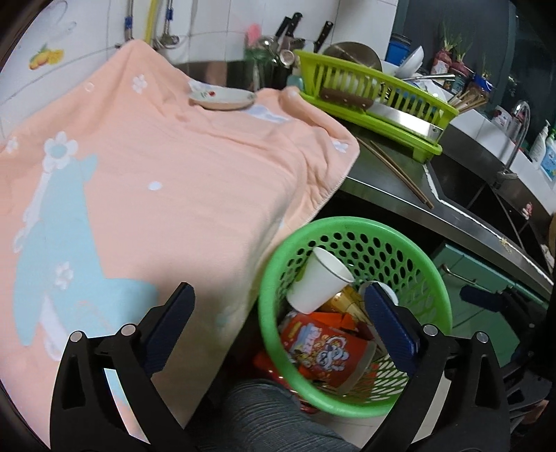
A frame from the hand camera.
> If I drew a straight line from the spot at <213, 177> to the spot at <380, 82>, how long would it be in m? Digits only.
0.414
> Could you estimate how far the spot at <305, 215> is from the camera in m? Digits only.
0.353
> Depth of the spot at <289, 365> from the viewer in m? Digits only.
0.165
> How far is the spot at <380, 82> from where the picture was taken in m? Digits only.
0.362
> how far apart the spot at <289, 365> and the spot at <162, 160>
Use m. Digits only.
0.321
